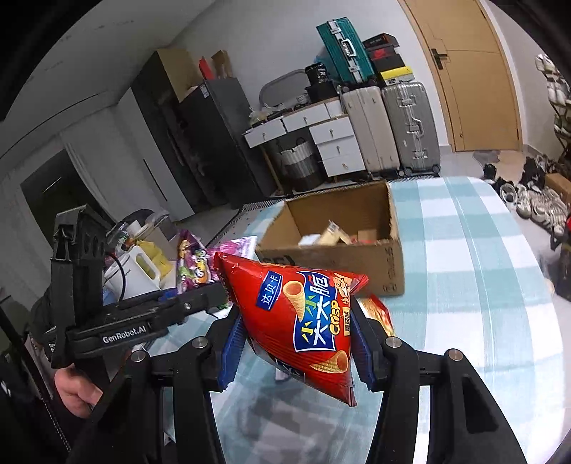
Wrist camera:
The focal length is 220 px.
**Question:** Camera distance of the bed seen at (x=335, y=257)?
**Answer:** no bed in this image

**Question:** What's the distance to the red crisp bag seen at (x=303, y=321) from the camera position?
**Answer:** 8.2 centimetres

